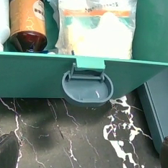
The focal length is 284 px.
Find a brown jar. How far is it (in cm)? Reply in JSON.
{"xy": [27, 20], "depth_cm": 33.0}
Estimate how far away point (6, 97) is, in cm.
32.8
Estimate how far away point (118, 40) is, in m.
0.325
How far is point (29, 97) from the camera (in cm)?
34.1
